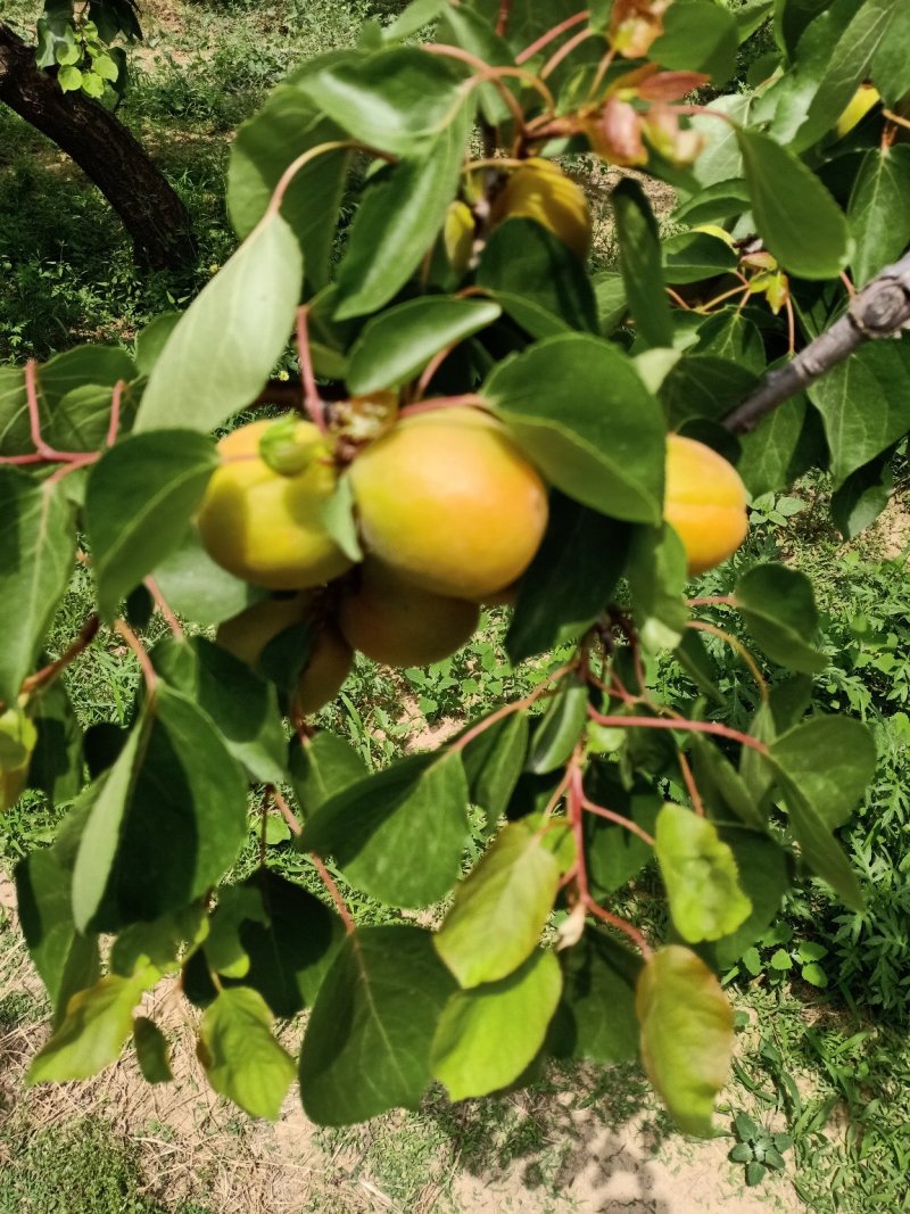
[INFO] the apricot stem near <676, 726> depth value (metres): 0.409
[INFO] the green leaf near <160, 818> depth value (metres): 0.387
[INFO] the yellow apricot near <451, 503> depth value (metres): 0.335
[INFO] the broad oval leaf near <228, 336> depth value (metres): 0.350
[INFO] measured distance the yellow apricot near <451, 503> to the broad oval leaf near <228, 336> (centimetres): 6.6
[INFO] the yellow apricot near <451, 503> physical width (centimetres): 4.3
